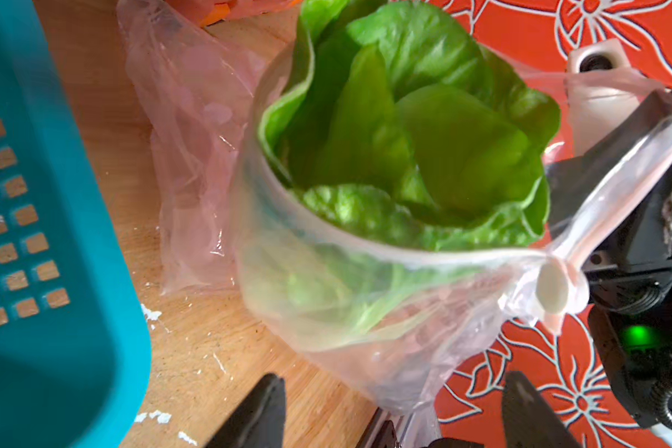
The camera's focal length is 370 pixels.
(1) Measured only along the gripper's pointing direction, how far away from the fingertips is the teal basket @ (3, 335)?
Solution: I'd say 42 mm.
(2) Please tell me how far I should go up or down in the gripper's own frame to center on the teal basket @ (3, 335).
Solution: It's 29 mm down in the gripper's frame.
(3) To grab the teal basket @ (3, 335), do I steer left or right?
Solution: For the teal basket @ (3, 335), it's left.
